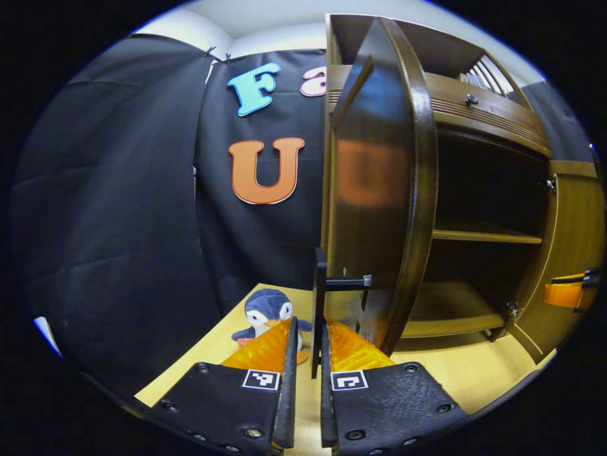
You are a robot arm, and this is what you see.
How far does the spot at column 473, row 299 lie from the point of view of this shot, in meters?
0.439 meters
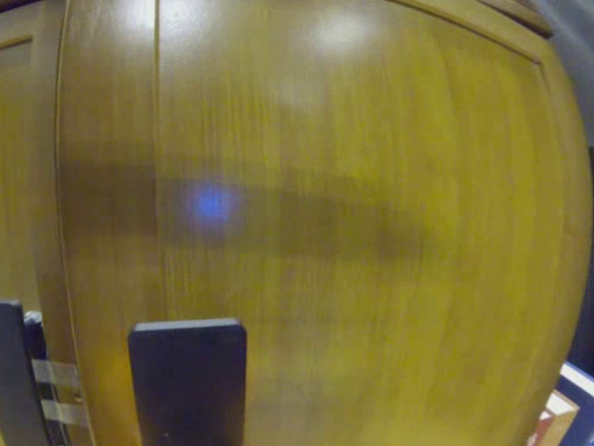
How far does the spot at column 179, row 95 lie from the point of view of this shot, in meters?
0.150 meters
